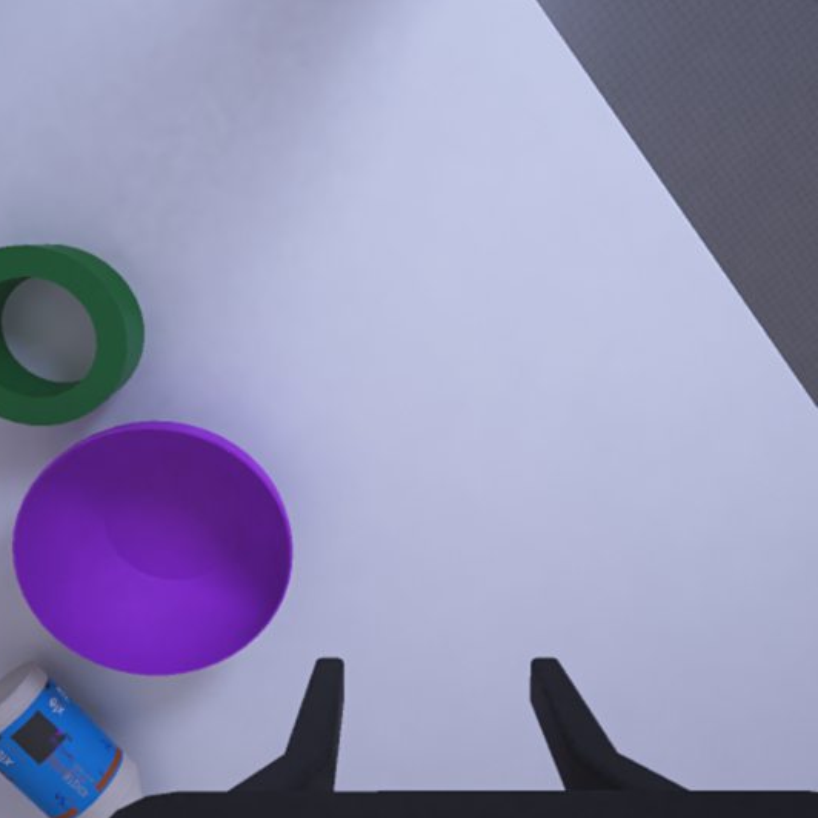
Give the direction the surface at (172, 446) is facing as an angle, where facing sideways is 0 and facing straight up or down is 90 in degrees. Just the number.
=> 52
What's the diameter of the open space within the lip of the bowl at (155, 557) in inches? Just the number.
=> 6.8
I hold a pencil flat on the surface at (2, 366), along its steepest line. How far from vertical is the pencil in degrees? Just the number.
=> 0
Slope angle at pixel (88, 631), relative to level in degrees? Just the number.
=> 76
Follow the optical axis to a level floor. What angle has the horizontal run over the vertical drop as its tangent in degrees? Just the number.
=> 16
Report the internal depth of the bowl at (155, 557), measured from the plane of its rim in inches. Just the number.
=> 2.5
